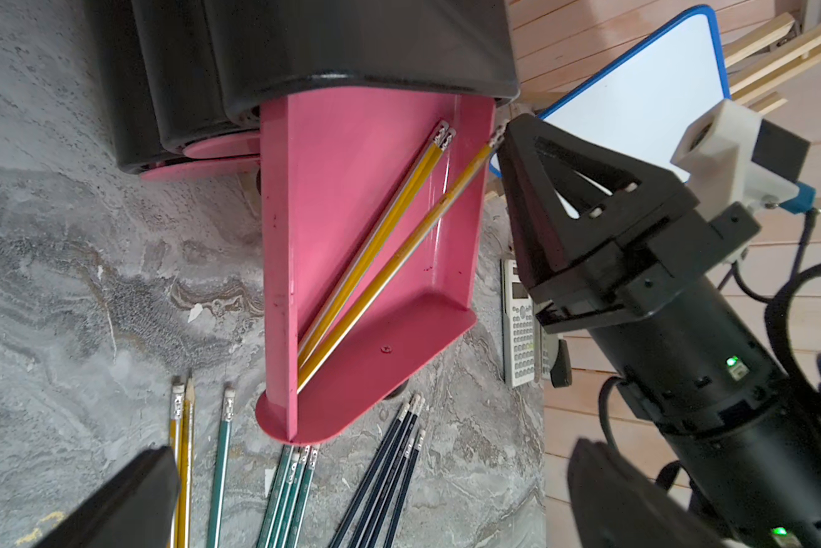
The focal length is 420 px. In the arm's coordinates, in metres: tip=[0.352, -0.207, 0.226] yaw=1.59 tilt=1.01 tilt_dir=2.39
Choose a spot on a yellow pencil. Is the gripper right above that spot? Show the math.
Yellow pencil: at (478, 162)
Going straight down, the gripper lands at: (89, 370)
Offset right in the image ≈ 0.151 m
Offset up in the image ≈ 0.113 m
Image right, in the arm's axes = (cos(yaw), sin(yaw)) = (cos(1.59), sin(1.59)) = (-0.019, 1.000)
Image up, in the arm's axes = (-sin(yaw), cos(yaw)) = (-1.000, -0.019)
Move = offset right * image right + offset up * image up = 0.151 * (-0.019, 1.000) + 0.113 * (-1.000, -0.019) = (-0.116, 0.149) m
Goal = tip + move = (0.352, -0.207) + (-0.116, 0.149) = (0.236, -0.058) m
Distance to move = sqrt((-0.116)^2 + 0.149^2) = 0.189 m
Lined up (within 0.02 m)? 0.189 >= 0.02, so no
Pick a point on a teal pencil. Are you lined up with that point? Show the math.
Teal pencil: at (227, 397)
Going straight down, the gripper lands at: (89, 370)
Offset right in the image ≈ 0.082 m
Offset up in the image ≈ -0.024 m
Image right, in the arm's axes = (cos(yaw), sin(yaw)) = (cos(1.59), sin(1.59)) = (-0.019, 1.000)
Image up, in the arm's axes = (-sin(yaw), cos(yaw)) = (-1.000, -0.019)
Move = offset right * image right + offset up * image up = 0.082 * (-0.019, 1.000) + (-0.024) * (-1.000, -0.019) = (0.022, 0.082) m
Goal = tip + move = (0.352, -0.207) + (0.022, 0.082) = (0.374, -0.125) m
Distance to move = sqrt(0.022^2 + 0.082^2) = 0.085 m
Lined up (within 0.02 m)? 0.085 >= 0.02, so no
